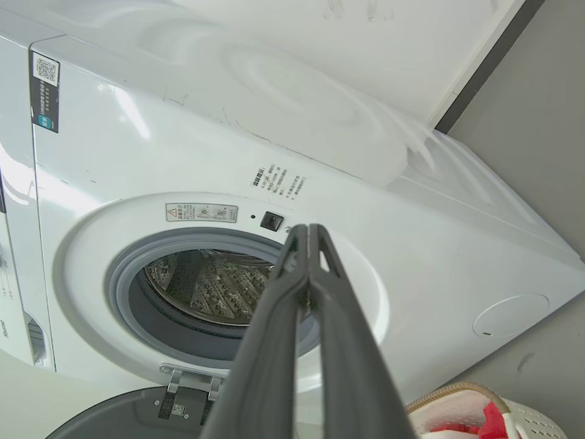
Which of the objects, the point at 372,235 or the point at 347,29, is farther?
the point at 347,29

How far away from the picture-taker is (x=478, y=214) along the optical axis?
0.38 m

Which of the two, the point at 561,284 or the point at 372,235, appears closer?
the point at 372,235

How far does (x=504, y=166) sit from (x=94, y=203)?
0.77 metres

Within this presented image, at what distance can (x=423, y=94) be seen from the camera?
0.83 metres

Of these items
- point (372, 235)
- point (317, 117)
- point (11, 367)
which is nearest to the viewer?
point (372, 235)

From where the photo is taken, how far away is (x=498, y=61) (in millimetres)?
764

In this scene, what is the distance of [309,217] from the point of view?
329 mm

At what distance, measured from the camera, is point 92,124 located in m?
0.27

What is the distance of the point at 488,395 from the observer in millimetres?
370

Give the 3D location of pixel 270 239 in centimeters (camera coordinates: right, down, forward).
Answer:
(-2.8, 2.5, 38.1)

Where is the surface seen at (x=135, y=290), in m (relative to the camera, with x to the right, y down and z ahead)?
(-0.252, 0.114, 0.492)

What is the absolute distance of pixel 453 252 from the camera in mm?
360

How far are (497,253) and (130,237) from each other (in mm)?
457

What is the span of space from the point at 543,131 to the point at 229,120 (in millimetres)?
656

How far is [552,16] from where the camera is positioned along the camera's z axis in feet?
2.08

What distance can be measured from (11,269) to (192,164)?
12.79 inches

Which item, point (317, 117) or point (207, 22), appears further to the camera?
point (207, 22)

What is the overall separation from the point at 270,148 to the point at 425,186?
21.4 cm

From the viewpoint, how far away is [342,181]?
30.2 cm

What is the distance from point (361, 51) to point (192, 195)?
2.185 feet

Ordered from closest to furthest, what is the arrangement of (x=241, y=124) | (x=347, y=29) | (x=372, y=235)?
(x=241, y=124) < (x=372, y=235) < (x=347, y=29)

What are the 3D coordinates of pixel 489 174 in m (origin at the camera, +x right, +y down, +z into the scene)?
(0.429, -0.098, 0.635)
